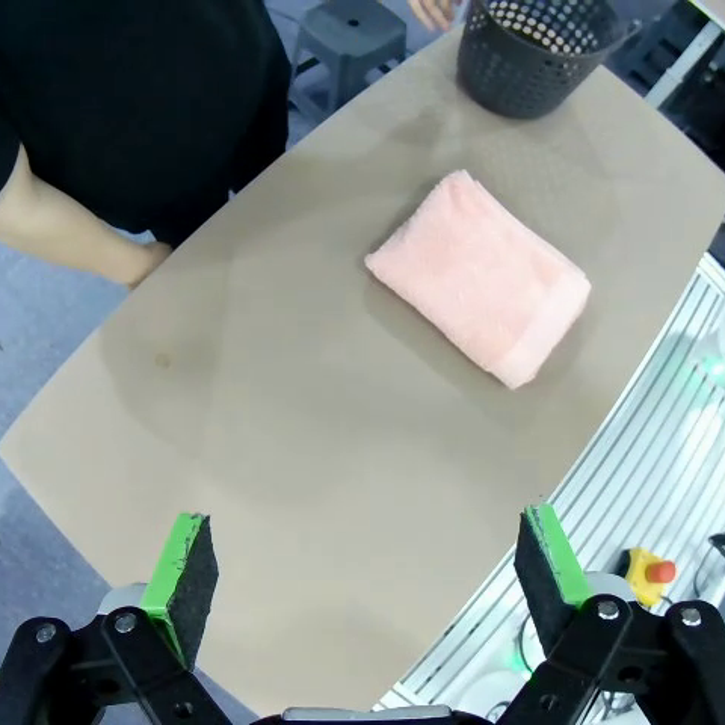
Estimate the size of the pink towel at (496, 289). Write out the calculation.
Real span ≈ 24.9 cm
Endpoints: (412, 216), (557, 342)
Apparent span = √((557 - 412)² + (342 - 216)²) = 192 px
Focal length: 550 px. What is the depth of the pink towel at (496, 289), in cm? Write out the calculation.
Distance = focal length · real span / apparent span = 550 · 24.9 / 192 = 71.3 cm
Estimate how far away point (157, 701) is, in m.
0.078
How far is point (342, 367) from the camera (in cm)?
70.3
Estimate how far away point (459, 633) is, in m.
0.775
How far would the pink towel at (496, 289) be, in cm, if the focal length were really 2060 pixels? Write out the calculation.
Distance = focal length · real span / apparent span = 2060 · 24.9 / 192 = 267.2 cm
